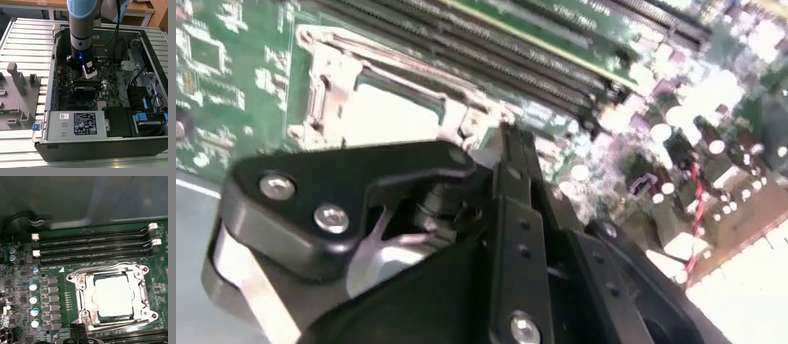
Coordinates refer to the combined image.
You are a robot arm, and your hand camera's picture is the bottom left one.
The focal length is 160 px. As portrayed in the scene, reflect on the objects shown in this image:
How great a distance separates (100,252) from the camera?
0.206m

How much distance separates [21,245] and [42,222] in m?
0.041

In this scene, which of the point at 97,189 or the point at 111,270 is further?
the point at 111,270

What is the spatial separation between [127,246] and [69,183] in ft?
0.363

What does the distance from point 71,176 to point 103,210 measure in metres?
0.063

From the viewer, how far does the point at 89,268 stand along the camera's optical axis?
7.84 inches

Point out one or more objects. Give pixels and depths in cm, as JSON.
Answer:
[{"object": "motherboard", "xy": [58, 288], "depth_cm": 19.0}, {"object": "cpu cover", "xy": [112, 271], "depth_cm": 19.9}]

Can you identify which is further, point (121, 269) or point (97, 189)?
point (121, 269)

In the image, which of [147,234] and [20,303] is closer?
[20,303]

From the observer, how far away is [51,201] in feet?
0.508

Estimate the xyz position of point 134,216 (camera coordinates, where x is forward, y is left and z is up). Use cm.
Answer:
(20.9, -6.2, 5.4)

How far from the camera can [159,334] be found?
19.0cm

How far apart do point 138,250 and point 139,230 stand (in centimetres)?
2.5

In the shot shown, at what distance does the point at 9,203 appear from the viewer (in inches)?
5.74

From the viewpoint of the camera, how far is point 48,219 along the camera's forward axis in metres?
0.187

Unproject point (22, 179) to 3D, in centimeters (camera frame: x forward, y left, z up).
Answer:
(12.2, 4.7, 6.3)

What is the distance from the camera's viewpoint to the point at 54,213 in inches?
6.99

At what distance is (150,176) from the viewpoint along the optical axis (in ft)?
0.466
